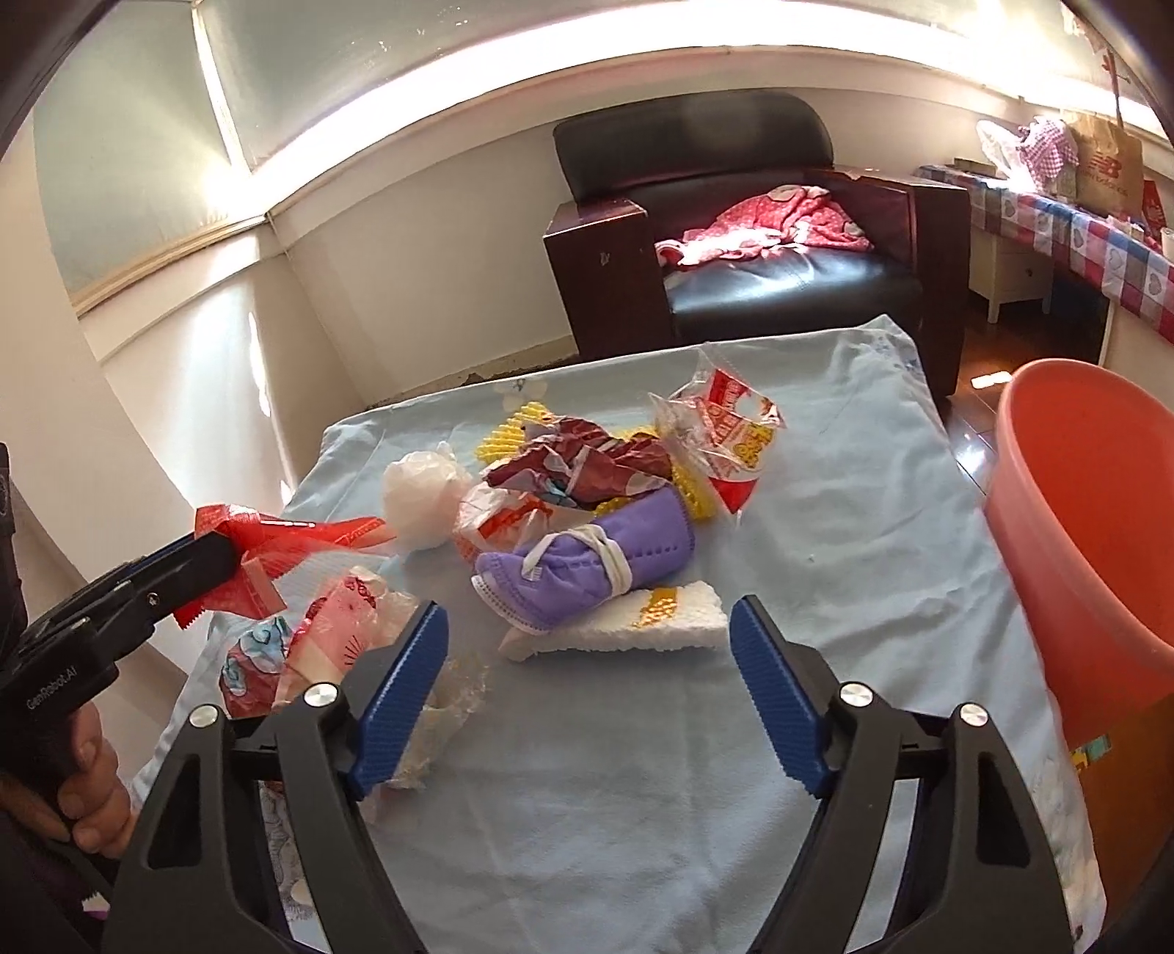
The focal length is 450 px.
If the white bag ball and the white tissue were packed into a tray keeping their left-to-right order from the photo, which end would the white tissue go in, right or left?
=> right
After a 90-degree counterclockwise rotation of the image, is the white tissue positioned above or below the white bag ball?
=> above
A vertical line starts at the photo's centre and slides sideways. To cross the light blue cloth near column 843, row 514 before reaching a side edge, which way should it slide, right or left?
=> right
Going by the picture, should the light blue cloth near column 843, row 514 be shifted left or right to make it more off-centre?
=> right
